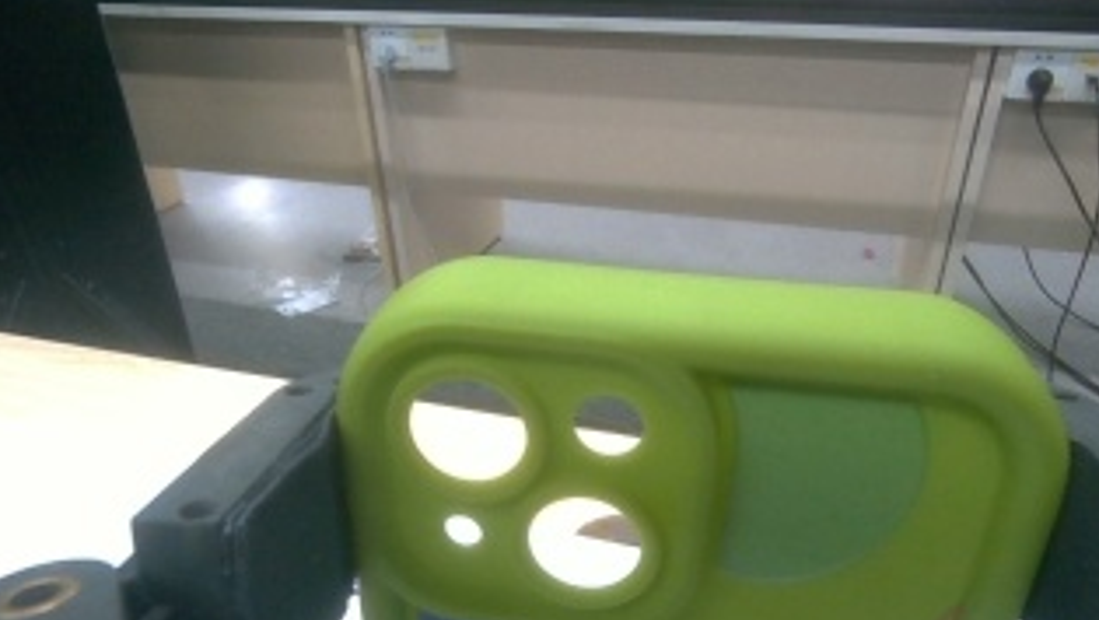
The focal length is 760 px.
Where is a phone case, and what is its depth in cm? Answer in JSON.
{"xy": [698, 569], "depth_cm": 8.4}
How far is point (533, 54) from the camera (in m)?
1.47
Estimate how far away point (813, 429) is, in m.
0.08
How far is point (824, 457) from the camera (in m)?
0.08
